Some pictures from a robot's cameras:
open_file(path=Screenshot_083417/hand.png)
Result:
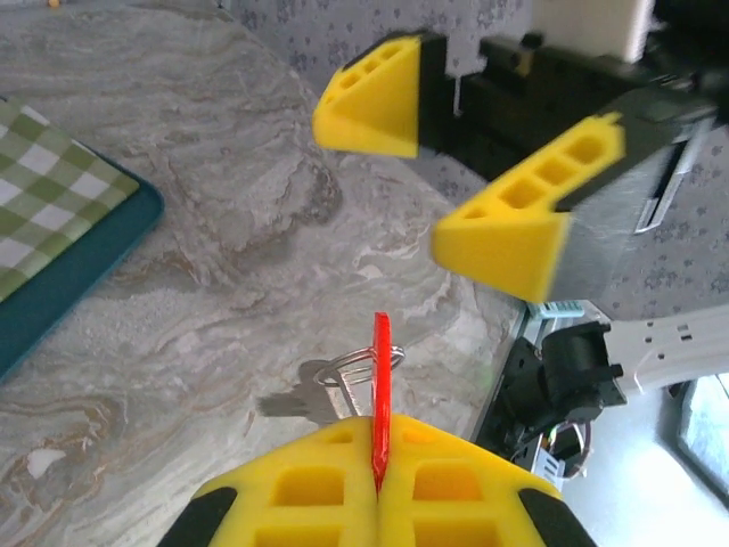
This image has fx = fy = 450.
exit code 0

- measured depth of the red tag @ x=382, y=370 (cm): 8.8
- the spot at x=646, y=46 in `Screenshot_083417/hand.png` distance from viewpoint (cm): 18.9
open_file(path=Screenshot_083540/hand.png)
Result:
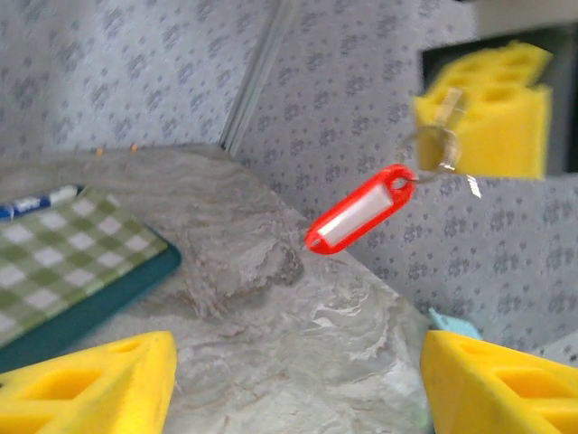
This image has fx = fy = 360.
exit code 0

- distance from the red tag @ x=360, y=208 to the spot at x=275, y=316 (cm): 43.8
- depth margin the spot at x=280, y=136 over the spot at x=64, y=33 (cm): 38.0
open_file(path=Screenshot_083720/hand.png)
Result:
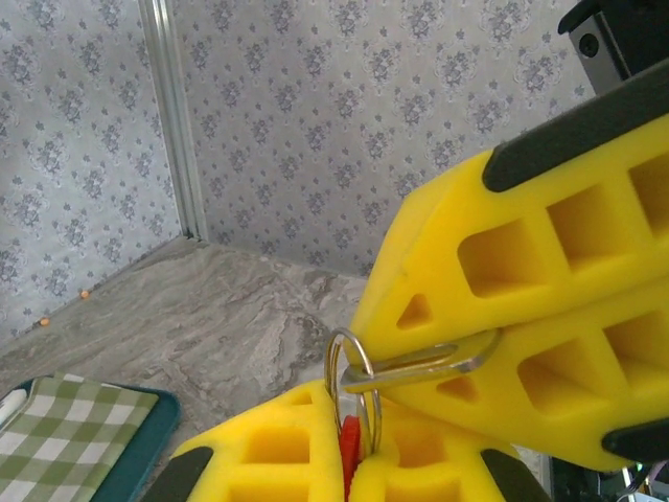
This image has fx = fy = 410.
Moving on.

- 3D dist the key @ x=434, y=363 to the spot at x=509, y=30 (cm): 64.8
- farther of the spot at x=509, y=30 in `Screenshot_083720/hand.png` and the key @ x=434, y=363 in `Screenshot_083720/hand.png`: spot at x=509, y=30 in `Screenshot_083720/hand.png`
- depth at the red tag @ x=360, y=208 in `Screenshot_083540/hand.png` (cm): 13.2
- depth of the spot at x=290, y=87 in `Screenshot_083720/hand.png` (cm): 72.4
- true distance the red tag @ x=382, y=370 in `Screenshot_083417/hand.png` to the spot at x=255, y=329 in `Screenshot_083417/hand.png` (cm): 37.7
